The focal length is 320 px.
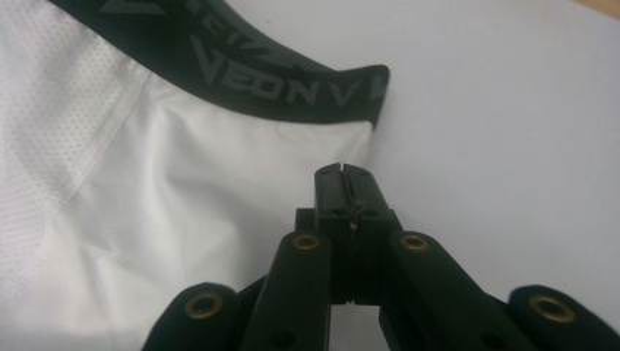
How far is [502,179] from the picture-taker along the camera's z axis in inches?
6.12

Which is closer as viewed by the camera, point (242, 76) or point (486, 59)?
point (242, 76)

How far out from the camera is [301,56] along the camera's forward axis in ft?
0.561

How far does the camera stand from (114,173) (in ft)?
0.380

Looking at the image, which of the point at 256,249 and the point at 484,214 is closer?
the point at 256,249

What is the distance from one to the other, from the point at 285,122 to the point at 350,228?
0.079 meters

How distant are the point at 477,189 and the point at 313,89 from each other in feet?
0.300

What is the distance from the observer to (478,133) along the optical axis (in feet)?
0.543

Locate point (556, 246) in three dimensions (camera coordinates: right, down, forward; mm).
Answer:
(112, 32, 143)

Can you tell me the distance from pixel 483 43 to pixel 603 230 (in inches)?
4.79

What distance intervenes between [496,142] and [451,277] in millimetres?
130

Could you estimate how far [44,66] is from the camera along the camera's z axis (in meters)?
0.132

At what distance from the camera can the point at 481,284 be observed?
0.132m

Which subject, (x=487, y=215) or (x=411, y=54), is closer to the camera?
(x=487, y=215)

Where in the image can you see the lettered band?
(278, 81)

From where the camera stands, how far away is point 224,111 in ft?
0.475

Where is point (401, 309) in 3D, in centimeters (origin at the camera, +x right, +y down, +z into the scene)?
(1.9, 2.8, 6.6)

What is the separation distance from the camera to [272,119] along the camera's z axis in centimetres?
14.6
